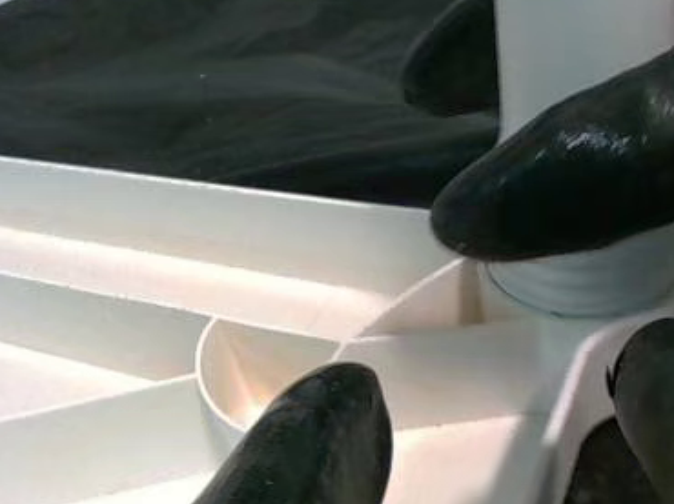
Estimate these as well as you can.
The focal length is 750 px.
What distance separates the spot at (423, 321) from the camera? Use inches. 6.9 in
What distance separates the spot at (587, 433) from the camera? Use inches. 6.2 in
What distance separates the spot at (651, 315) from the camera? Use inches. 6.4 in
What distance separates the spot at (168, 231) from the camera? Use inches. 9.4 in
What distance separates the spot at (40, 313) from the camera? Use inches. 8.4 in
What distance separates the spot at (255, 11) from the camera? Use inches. 16.1 in
